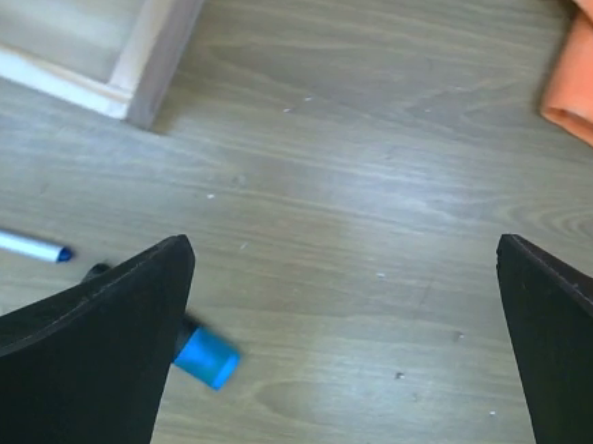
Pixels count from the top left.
how far is the blue cap at 210,358 in front of gripper along the direction its pointing
(A) 3.0 centimeters
(B) 4.4 centimeters
B

Side offset from my fingertips to the blue cap at 210,358?
(A) left by 8.6 centimeters
(B) right by 8.6 centimeters
A

